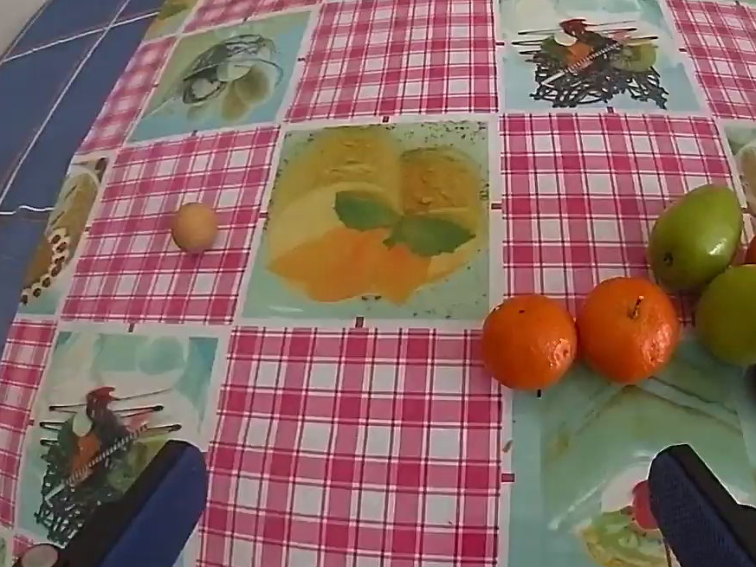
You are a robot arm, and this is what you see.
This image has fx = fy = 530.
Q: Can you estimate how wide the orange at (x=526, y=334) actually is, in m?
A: 0.035 metres.
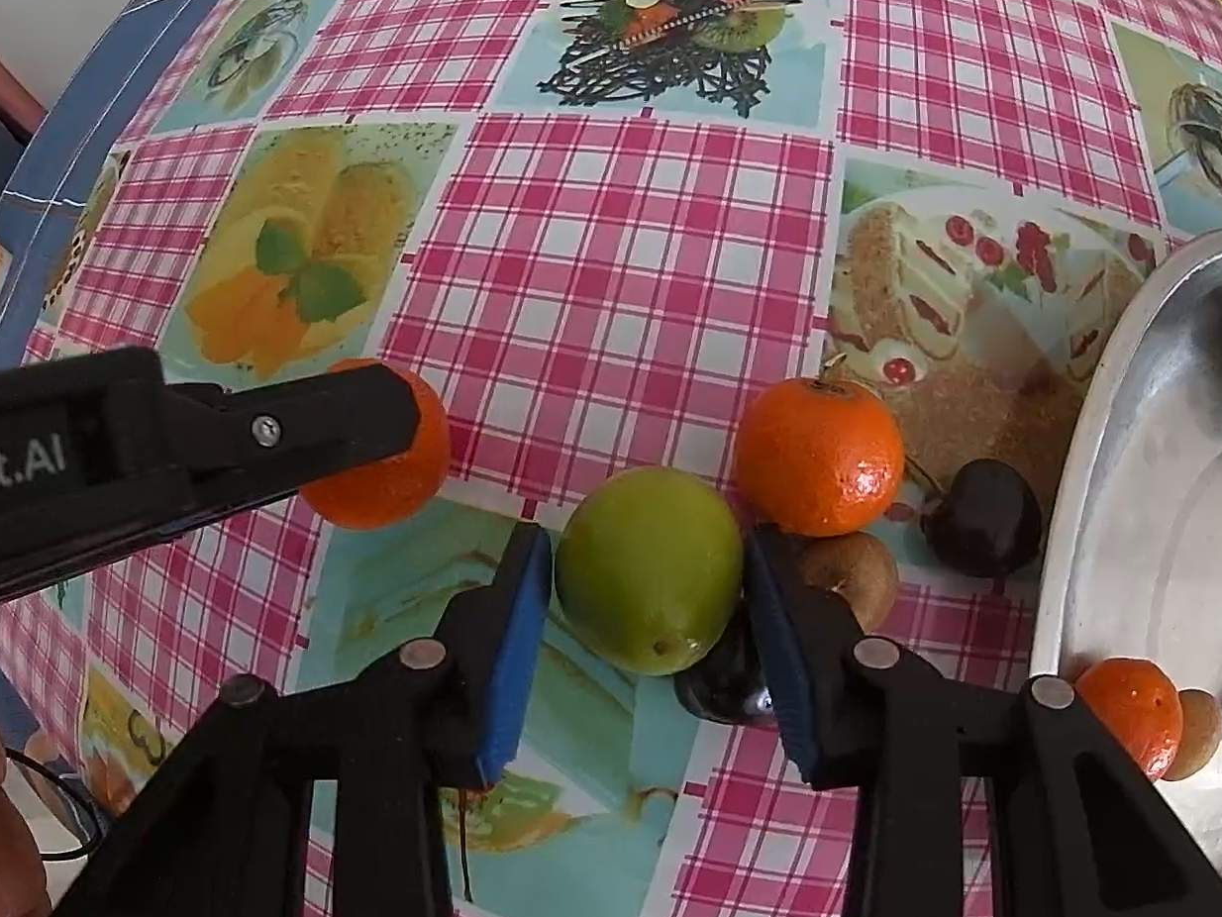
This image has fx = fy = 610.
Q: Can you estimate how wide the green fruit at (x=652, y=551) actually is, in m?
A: 0.035 metres.
